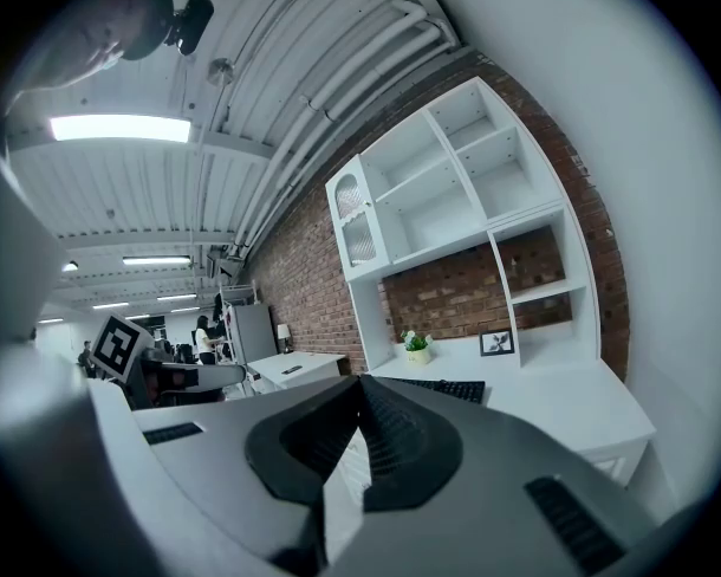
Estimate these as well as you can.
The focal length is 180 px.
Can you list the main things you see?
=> I see a white desk with a shelving unit, a potted plant, a framed picture, a black keyboard, a brick wall, a lamp, ceiling lights and people in the background.
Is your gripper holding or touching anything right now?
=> No, it doesn't appear to be holding anything.
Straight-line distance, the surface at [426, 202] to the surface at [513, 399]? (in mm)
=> 942 mm or so.
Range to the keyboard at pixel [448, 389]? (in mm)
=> About 487 mm.
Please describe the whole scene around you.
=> I'm in a large indoor space with a white ceiling, exposed pipes and bright rectangular lights. In front of me is a white desk with a tall shelving unit against a brick wall, and farther off on the left are more furniture and people. My gripper's dark jaws are at the bottom of the view.
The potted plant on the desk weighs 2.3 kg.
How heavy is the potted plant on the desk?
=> 2.3 kg
